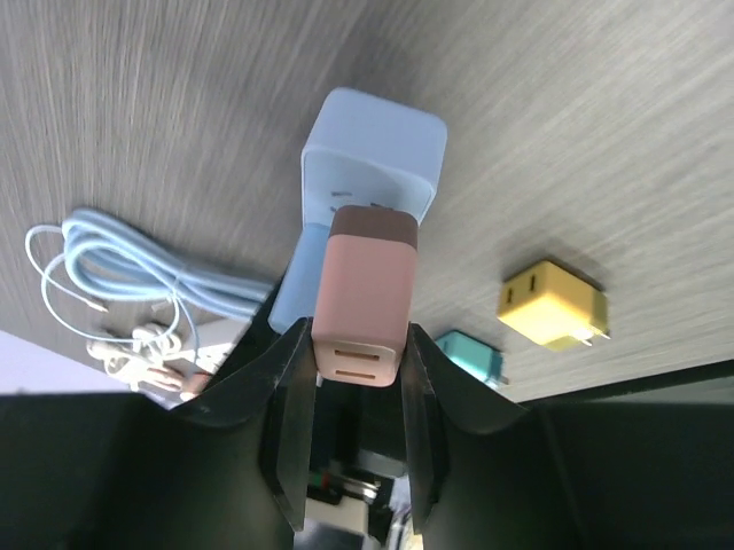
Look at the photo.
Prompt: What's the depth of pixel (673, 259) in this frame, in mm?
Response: 218 millimetres

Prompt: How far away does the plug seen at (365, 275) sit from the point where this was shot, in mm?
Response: 124 millimetres

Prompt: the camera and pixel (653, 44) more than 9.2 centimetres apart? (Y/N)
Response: Y

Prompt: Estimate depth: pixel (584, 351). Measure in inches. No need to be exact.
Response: 12 inches

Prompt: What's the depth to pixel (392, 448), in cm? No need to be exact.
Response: 18 centimetres

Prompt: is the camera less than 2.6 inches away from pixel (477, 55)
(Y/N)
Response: N

